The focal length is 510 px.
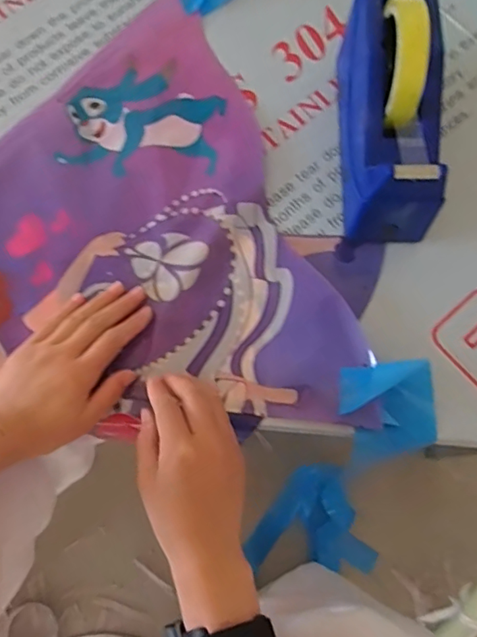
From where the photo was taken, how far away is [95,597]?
0.786m

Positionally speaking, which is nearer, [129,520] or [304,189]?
[304,189]

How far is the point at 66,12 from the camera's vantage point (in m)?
0.556

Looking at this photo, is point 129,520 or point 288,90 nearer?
point 288,90

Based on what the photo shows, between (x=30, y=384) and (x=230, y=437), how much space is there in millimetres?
165

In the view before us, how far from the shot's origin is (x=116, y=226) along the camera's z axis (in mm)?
473

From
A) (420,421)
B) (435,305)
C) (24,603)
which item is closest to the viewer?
(420,421)

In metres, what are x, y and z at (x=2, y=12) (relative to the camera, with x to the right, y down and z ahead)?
(-0.257, -0.330, 0.561)

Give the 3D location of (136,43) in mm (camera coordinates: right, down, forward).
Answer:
(-106, -282, 538)

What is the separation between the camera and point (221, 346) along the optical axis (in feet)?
1.443

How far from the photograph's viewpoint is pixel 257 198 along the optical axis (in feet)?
1.587

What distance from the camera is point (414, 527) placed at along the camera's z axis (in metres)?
0.834

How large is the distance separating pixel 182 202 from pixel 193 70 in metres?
0.149

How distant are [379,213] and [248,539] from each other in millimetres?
605

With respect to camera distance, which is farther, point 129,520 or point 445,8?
point 129,520

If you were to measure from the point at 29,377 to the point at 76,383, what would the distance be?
0.124ft

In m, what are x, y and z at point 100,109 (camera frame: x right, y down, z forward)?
(-0.139, -0.207, 0.517)

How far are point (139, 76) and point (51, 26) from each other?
4.62 inches

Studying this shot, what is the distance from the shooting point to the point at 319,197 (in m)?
0.487

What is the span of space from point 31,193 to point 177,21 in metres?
0.242

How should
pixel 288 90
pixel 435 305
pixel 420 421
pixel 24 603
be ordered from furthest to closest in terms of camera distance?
pixel 24 603 → pixel 288 90 → pixel 435 305 → pixel 420 421

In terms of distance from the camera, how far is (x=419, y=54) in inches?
15.28

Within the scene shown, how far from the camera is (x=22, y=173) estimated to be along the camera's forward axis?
1.599ft
